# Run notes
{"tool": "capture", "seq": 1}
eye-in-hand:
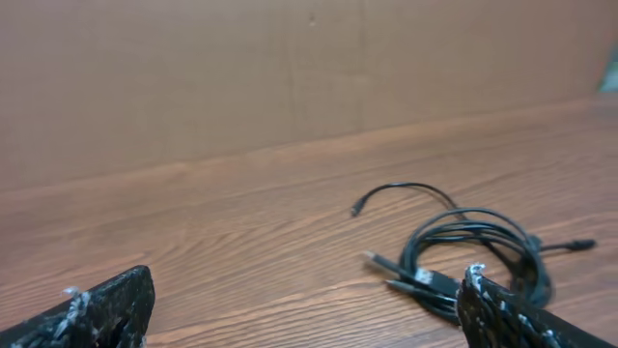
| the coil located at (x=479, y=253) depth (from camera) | 0.341 m. |
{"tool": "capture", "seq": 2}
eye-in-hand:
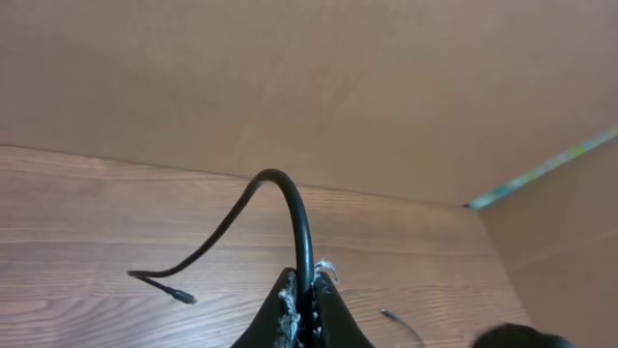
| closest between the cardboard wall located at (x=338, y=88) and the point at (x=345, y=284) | The cardboard wall located at (x=338, y=88). |
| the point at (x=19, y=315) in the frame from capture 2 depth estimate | 0.421 m. |
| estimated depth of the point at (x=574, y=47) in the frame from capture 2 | 0.547 m. |
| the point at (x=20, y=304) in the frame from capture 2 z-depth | 0.427 m. |
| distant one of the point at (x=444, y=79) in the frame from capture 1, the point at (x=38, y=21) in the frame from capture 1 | The point at (x=444, y=79) in the frame from capture 1. |
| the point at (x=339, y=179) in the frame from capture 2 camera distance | 0.796 m. |
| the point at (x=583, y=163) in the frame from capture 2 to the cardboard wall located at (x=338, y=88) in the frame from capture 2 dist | 0.776 m. |
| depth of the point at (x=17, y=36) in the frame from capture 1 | 0.456 m. |
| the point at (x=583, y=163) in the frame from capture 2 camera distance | 0.853 m. |
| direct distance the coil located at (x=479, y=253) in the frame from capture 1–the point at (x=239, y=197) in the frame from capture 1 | 0.323 m. |
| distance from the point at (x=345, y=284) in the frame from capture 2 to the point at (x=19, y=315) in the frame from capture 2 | 0.541 m. |
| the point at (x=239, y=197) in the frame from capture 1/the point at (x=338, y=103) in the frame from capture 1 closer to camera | The point at (x=239, y=197) in the frame from capture 1. |
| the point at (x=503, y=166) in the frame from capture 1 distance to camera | 0.504 m. |
